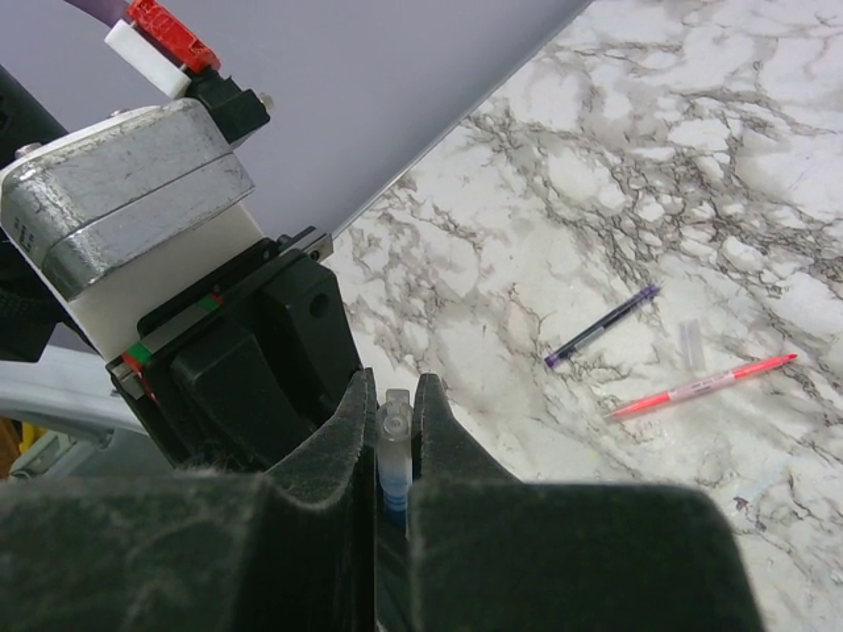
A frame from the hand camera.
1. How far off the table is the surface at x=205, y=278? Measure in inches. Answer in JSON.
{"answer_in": 13.5}
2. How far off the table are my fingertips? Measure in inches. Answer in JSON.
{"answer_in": 12.0}
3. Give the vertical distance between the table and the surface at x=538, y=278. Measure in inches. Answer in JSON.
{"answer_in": 0.0}
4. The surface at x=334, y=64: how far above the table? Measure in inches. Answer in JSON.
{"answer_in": 5.7}
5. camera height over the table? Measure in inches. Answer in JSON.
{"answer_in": 16.9}
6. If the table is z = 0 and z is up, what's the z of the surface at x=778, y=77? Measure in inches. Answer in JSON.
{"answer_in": 0.0}
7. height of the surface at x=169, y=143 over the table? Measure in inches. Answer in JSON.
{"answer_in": 15.2}
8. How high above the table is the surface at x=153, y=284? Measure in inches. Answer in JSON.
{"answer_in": 14.0}
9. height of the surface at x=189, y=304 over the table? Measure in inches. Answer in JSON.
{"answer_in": 13.5}
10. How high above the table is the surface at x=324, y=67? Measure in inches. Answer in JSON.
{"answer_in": 5.9}
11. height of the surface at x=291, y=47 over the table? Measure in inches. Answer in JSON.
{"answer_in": 7.5}
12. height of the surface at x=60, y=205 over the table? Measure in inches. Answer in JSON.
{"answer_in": 15.6}
